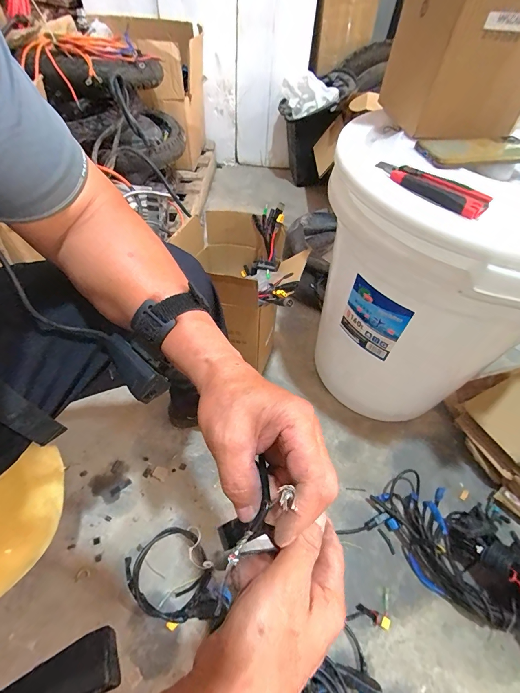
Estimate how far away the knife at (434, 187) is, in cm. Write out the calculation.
Edge pixels: (377, 163), (485, 211)
Actual size across the line of sight ~ 14.9 cm
Apparent size = sqrt((485 - 377)**2 + (211 - 163)**2) = 118 px
Focal length ~ 330 px
Distance from the camera = focal length * actual size / apparent size = 330 * 14.9 / 118 = 41.7 cm
